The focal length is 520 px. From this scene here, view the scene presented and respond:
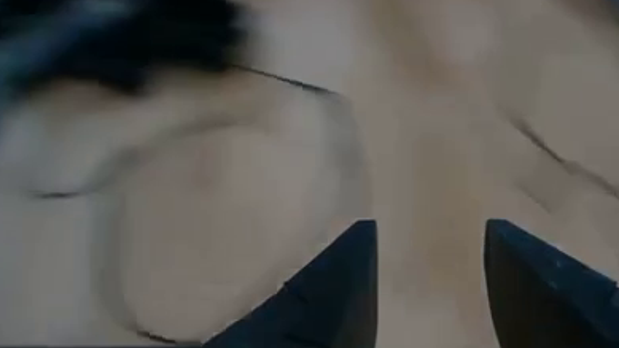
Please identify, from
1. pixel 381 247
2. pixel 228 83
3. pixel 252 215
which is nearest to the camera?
pixel 381 247

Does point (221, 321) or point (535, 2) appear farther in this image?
point (535, 2)

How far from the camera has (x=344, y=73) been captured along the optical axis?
401mm

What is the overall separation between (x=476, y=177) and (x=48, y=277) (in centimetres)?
27.6

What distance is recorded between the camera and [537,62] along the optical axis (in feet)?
1.150

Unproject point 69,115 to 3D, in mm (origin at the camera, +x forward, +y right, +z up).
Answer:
(465, -199, 50)

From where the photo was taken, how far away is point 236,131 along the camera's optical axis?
39.3cm

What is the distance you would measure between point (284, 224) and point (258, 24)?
0.747 ft

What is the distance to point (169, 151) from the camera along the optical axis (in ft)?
1.310

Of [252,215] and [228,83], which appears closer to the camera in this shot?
[252,215]

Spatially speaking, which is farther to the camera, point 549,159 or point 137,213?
point 137,213

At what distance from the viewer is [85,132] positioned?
17.41 inches

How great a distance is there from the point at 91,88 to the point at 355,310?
465 millimetres

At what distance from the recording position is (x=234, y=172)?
0.367m

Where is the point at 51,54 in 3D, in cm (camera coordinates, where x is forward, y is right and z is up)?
(49.3, -22.8, 10.8)

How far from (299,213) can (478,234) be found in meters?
0.110

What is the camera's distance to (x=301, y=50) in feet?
1.427

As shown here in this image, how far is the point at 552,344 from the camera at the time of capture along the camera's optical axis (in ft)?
0.226

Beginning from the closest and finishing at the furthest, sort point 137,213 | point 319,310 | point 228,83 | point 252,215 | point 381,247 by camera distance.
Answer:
1. point 319,310
2. point 381,247
3. point 252,215
4. point 137,213
5. point 228,83

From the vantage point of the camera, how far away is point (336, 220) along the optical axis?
12.45 inches

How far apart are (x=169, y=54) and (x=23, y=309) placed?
23.0 cm

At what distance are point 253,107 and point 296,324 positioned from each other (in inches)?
13.78

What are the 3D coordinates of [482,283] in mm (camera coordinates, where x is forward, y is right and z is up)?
(263, 91, -57)
